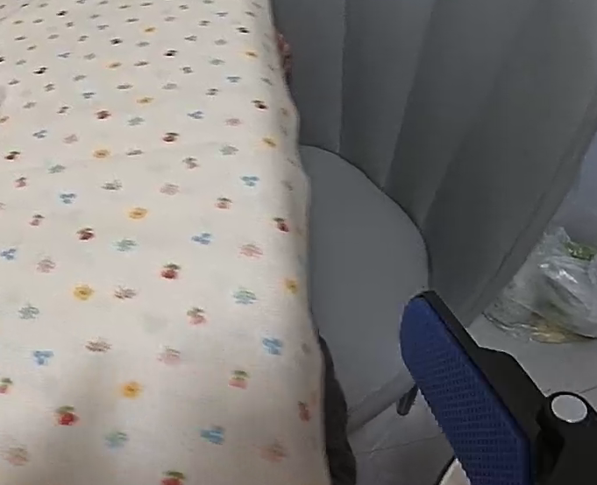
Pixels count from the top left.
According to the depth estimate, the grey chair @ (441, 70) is 52 cm from the camera.
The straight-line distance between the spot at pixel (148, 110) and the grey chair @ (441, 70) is 35 cm.
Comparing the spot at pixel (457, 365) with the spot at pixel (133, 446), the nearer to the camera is the spot at pixel (457, 365).
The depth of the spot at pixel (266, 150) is 27 cm.
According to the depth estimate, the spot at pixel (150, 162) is 26 cm from the camera.
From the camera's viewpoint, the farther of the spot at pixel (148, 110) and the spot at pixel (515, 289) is the spot at pixel (515, 289).
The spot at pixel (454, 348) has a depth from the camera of 10 cm.
